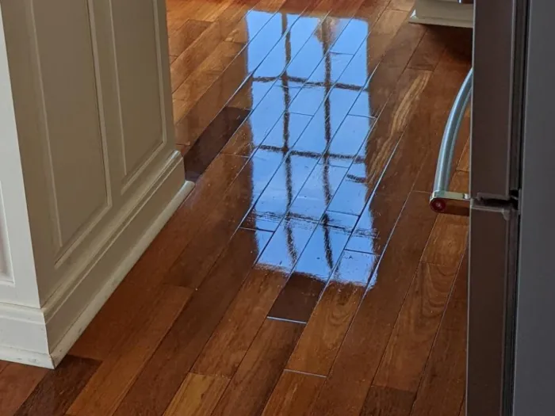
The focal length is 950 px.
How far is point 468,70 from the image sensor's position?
3.26 m

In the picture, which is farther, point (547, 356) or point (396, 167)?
point (396, 167)

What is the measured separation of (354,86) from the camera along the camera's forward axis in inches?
126

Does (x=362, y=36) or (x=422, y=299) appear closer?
(x=422, y=299)

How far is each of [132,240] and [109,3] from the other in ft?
1.95

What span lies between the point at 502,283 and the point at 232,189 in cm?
161

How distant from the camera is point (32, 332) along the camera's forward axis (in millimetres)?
1985

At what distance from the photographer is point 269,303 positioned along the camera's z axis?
2.21 m

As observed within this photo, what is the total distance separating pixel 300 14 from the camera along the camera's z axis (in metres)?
3.77

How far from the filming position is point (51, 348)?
6.59 feet

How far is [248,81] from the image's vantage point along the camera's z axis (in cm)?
325

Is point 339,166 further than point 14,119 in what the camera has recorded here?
Yes

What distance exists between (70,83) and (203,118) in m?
1.09

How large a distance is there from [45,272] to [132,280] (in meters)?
0.35

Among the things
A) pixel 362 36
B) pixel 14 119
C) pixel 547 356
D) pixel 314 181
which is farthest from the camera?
pixel 362 36

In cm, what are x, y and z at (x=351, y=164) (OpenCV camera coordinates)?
(22, -13, 275)

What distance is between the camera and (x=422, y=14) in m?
3.65

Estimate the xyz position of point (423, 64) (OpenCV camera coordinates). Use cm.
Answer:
(51, -50, 333)

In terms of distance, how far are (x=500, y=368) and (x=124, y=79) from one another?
134cm

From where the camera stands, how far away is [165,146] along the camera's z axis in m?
2.50

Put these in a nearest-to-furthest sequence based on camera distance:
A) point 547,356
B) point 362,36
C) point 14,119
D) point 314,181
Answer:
point 547,356
point 14,119
point 314,181
point 362,36

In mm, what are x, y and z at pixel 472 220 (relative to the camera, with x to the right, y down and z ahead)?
(222, 14, 1076)

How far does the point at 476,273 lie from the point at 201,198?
1572 millimetres
